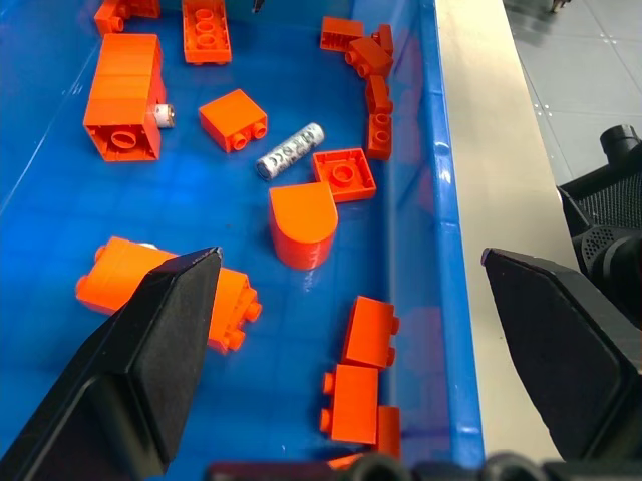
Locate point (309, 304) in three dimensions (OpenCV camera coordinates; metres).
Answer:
(-0.005, 0.030, 0.193)

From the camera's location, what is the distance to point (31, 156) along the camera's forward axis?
21.4 cm

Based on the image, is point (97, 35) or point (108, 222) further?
point (97, 35)

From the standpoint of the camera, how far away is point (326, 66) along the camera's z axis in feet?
0.91

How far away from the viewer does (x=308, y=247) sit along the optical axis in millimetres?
180

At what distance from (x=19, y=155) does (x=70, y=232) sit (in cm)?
5.3

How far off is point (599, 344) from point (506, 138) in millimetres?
245

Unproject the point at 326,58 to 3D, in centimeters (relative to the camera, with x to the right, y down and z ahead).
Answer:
(0.4, -13.1, 28.0)

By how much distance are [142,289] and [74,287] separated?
0.14m

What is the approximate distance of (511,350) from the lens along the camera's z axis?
8.8cm

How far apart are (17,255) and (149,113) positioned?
0.313 ft

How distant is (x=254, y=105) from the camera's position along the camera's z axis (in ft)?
0.77

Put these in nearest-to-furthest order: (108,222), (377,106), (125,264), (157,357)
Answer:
(157,357)
(125,264)
(108,222)
(377,106)

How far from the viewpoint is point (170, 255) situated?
0.17m

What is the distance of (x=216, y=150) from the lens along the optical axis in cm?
23.2

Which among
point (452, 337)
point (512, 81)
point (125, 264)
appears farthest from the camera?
point (512, 81)

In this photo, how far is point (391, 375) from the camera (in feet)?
0.57

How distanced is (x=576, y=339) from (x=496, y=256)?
30mm

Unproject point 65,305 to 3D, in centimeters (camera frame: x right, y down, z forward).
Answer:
(-11.7, 2.9, 18.0)

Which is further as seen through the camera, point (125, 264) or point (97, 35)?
point (97, 35)

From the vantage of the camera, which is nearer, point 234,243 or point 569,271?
point 569,271

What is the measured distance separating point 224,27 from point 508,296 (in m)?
0.27

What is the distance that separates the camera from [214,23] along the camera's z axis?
0.890 ft
